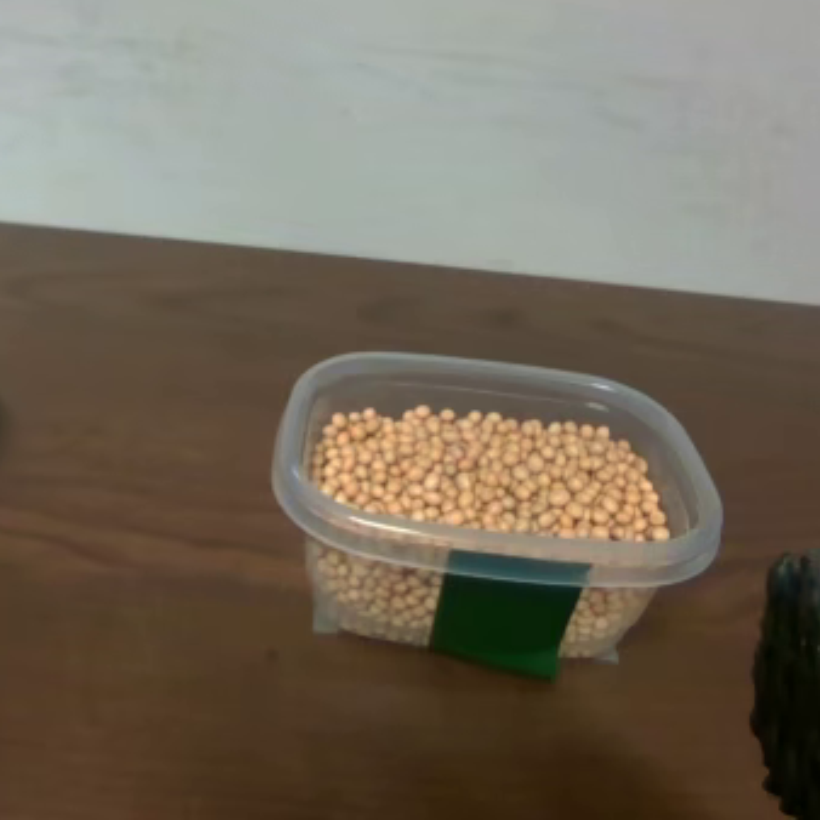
From the tips of the fingers, how far is it to the green label at (x=505, y=615)?
Options: 129 mm | 194 mm
194 mm
